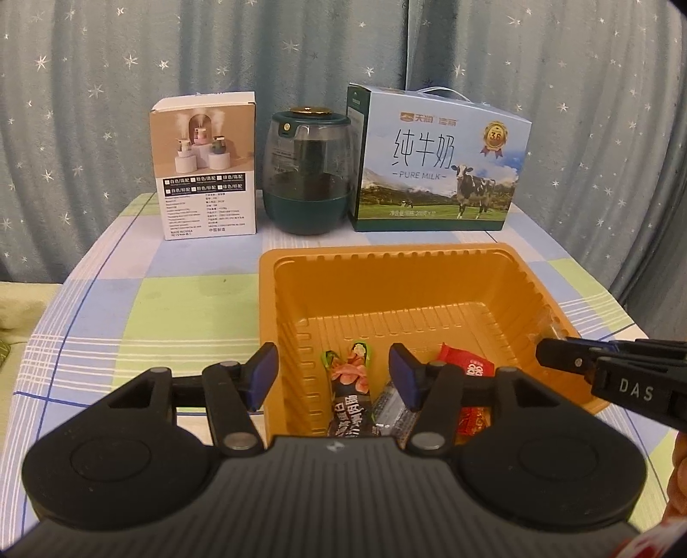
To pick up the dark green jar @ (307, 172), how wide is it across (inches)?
4.3
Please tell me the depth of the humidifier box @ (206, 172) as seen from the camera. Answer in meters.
0.364
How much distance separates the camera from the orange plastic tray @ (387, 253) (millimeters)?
292
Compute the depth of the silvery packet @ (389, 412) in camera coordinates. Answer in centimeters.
21.5
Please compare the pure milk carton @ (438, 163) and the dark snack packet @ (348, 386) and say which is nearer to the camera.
dark snack packet
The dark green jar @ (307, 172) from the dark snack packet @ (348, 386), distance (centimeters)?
26.7
